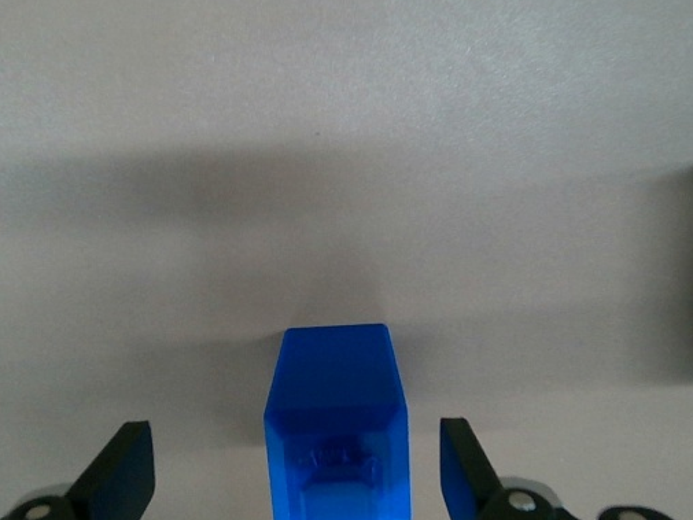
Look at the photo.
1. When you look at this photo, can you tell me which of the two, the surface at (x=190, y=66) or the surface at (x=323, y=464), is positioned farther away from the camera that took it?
the surface at (x=190, y=66)
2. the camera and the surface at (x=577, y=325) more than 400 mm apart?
no
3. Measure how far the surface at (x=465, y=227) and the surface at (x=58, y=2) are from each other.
182 mm
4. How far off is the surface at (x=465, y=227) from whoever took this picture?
220 mm
